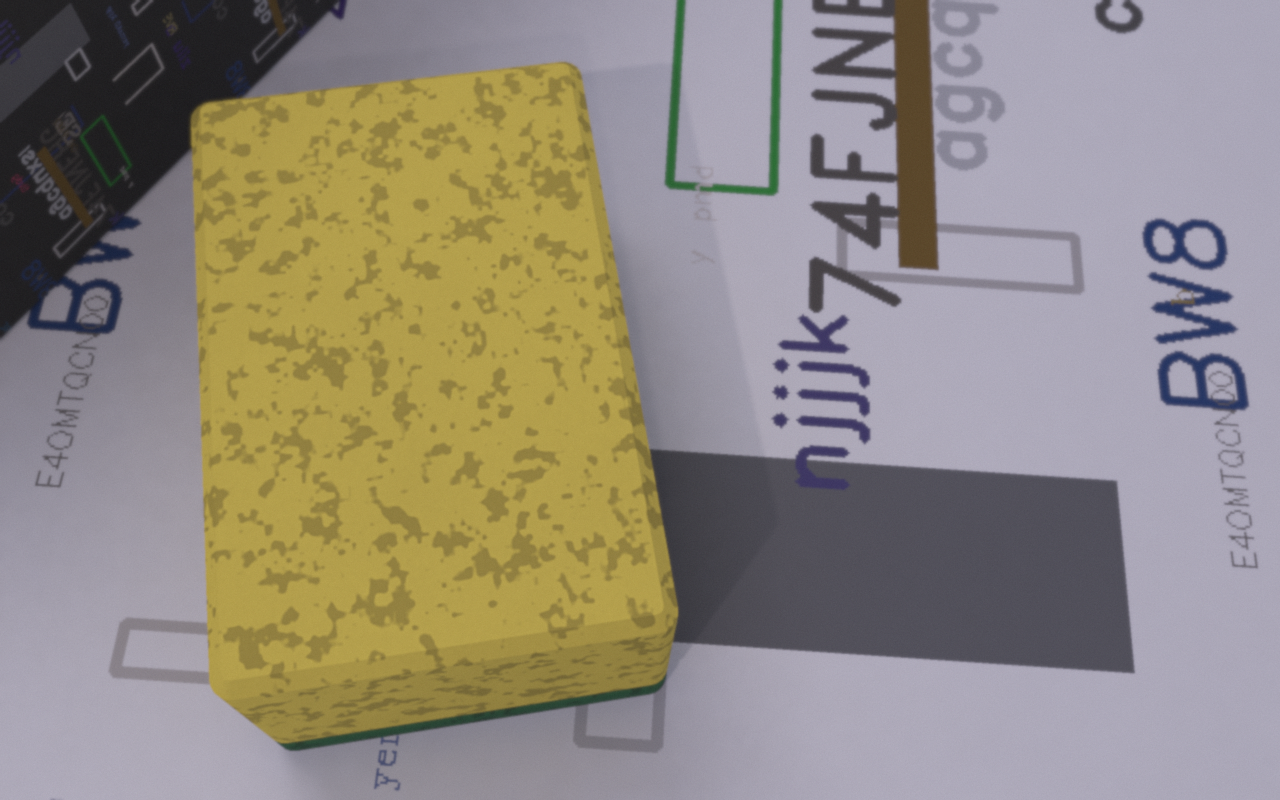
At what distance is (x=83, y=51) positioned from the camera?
20.9 cm

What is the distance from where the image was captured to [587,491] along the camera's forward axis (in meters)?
0.178

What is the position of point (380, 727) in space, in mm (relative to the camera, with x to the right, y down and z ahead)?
(-38, 48, 196)

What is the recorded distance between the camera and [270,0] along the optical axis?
0.243 metres

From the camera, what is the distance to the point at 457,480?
0.178 meters

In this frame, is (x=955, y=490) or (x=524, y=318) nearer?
(x=524, y=318)

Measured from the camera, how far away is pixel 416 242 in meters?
0.193

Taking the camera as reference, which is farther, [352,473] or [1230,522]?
[1230,522]

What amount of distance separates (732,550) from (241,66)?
127 mm

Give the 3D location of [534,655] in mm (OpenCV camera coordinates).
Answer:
(-14, 33, 172)

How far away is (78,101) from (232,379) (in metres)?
0.065

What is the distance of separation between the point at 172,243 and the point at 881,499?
0.134 metres

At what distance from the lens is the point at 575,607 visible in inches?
6.74

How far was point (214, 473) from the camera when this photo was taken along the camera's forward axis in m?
0.178

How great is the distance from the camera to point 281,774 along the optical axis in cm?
20.1

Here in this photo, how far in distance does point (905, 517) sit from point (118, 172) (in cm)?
14.8

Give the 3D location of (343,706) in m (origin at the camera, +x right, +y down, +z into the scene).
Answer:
(-0.040, 0.042, 0.180)

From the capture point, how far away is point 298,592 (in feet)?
0.561

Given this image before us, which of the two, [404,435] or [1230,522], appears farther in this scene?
[1230,522]

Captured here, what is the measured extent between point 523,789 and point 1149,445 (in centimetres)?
12.0

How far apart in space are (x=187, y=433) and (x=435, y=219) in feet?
0.208
